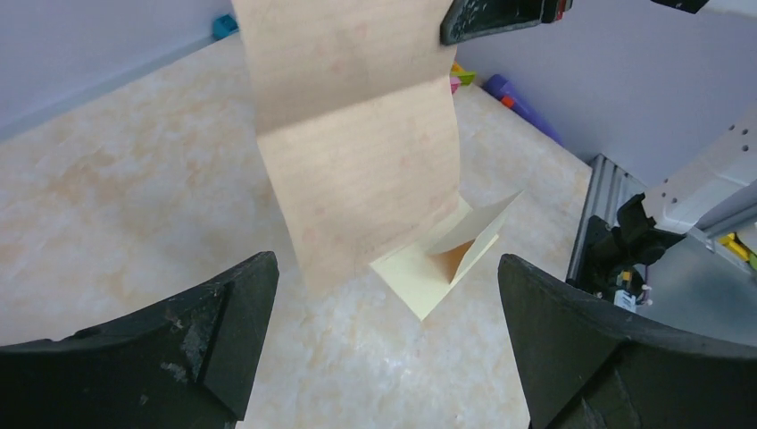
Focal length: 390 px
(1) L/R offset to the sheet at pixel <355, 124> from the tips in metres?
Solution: 0.017 m left
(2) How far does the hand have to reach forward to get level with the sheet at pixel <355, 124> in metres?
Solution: around 0.103 m
